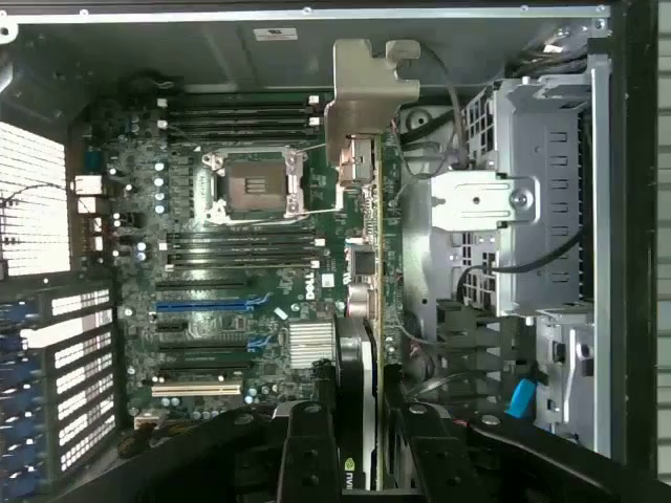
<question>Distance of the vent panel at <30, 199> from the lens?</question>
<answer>12.5 inches</answer>
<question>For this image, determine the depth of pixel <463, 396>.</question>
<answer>13.4 inches</answer>
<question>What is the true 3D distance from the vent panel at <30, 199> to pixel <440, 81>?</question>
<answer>14.3 inches</answer>
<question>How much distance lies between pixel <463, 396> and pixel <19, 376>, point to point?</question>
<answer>13.2 inches</answer>
